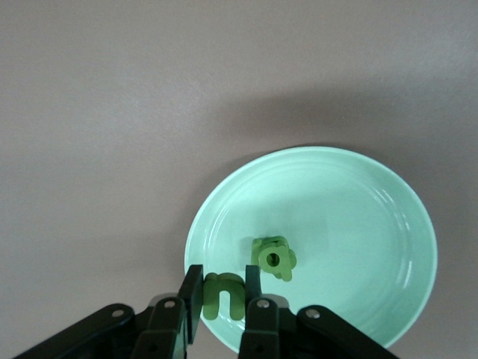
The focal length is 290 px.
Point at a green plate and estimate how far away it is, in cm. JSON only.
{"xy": [355, 226], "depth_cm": 24.4}
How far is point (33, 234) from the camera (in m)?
0.26
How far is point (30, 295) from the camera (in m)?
0.28
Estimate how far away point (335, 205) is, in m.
0.24
